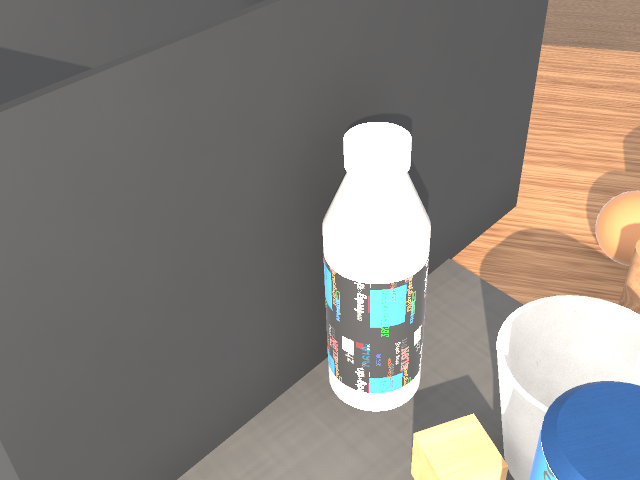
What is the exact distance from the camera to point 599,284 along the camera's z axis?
18.77 inches

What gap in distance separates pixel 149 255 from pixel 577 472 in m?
0.174

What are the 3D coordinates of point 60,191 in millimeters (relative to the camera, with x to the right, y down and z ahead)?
(-88, -16, 251)

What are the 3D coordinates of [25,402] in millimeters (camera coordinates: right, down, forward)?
(-111, 61, 278)

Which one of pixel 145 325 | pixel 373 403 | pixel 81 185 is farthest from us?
pixel 373 403

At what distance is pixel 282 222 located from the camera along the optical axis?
348 mm

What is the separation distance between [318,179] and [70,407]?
150mm

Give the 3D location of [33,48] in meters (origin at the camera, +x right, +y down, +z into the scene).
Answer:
(-0.192, -0.128, 0.493)

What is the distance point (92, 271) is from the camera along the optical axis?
0.275 m

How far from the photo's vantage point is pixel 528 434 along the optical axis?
1.064 feet

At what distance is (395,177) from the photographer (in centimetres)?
32.2

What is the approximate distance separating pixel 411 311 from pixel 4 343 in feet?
0.612

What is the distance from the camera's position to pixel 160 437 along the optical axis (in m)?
0.347

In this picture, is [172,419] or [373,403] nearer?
[172,419]

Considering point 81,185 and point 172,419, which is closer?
point 81,185

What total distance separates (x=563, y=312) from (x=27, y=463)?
0.817 ft

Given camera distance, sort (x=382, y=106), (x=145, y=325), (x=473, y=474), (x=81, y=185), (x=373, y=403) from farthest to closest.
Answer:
(x=373, y=403) → (x=382, y=106) → (x=473, y=474) → (x=145, y=325) → (x=81, y=185)

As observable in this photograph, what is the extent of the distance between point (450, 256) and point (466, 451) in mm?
182

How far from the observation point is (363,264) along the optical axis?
1.106 feet

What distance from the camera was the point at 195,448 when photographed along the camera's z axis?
372 millimetres

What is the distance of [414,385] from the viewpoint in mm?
403

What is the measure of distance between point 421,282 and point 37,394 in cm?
17.8

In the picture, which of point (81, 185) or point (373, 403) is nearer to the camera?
point (81, 185)
